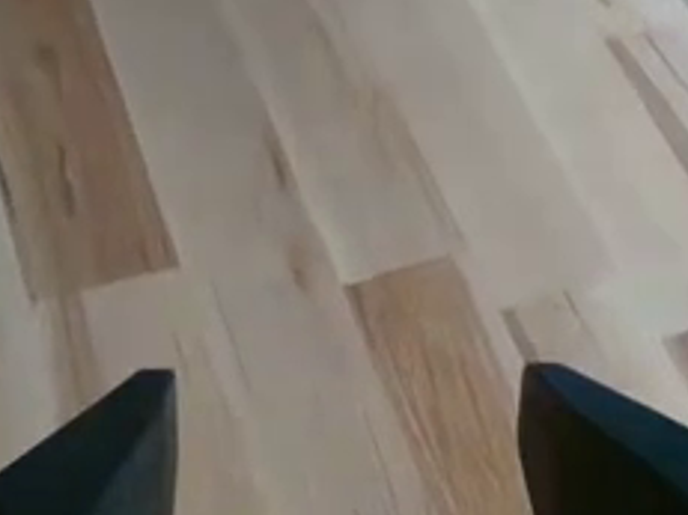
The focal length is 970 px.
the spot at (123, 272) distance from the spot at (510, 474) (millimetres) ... 121
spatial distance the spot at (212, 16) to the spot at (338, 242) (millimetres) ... 94
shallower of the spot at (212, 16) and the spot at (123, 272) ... spot at (123, 272)
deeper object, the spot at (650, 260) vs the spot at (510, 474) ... spot at (650, 260)
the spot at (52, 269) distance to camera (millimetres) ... 266
